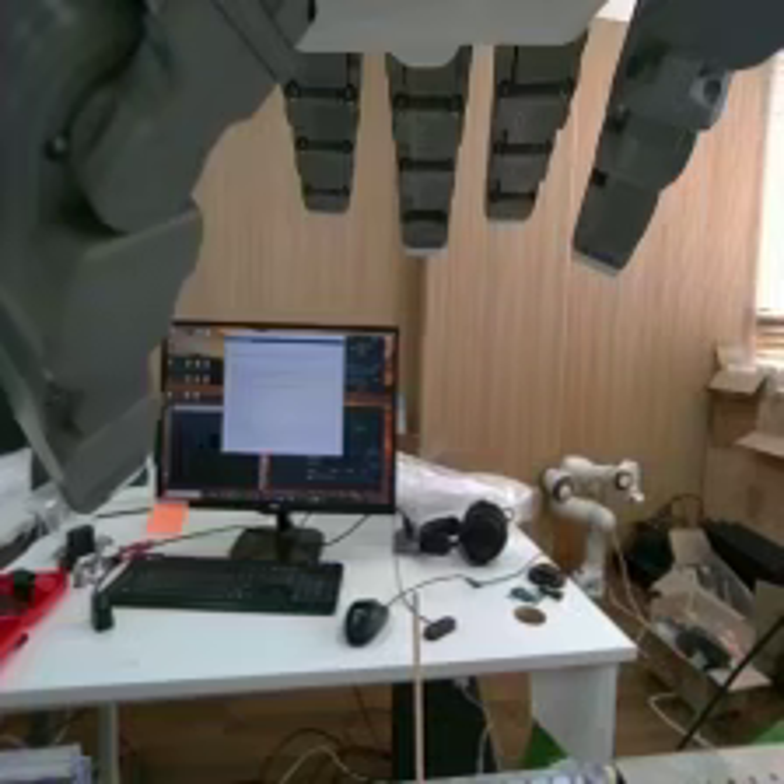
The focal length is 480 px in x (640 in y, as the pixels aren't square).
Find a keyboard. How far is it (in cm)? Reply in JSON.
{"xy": [159, 582], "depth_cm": 90.9}
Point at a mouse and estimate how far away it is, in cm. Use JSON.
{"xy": [365, 617], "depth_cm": 79.8}
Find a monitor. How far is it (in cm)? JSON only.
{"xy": [278, 421], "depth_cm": 107.6}
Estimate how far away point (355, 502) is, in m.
1.07
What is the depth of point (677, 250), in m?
2.91
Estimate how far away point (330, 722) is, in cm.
172.7
